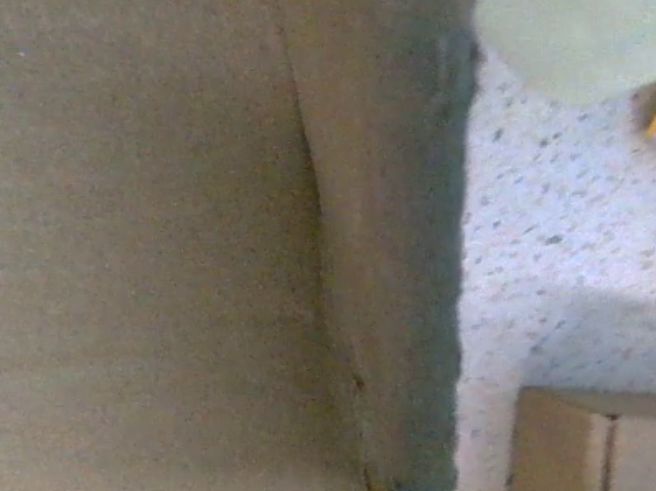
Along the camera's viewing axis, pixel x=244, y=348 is 14.2 cm out.
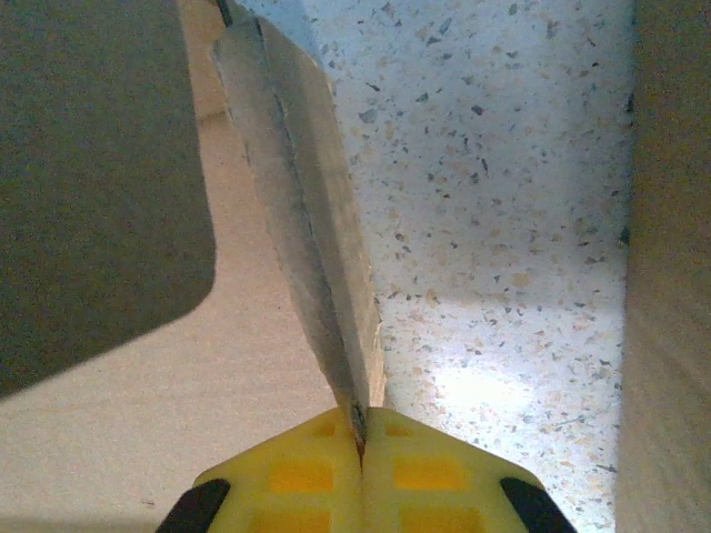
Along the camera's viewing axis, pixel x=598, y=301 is 11.3 cm out.
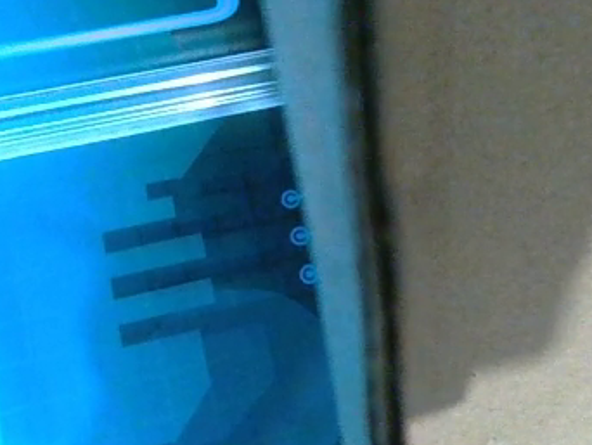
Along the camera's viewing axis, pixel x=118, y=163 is 64.7 cm out.
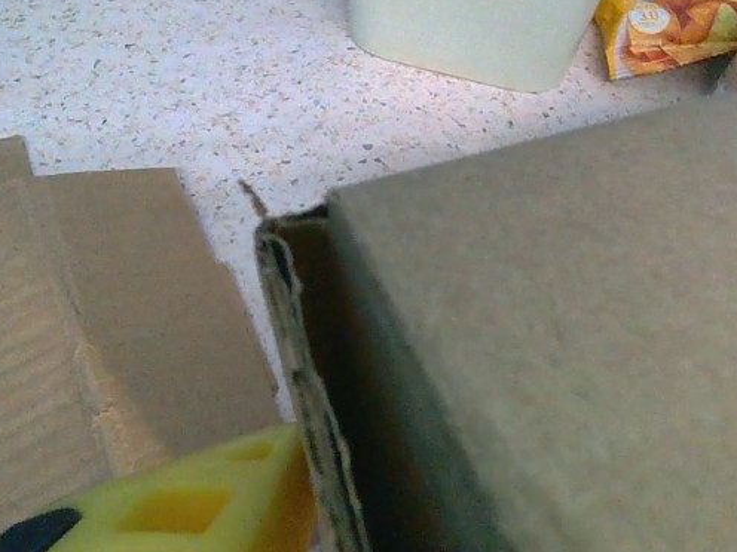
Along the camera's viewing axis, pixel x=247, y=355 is 20.8 cm out.
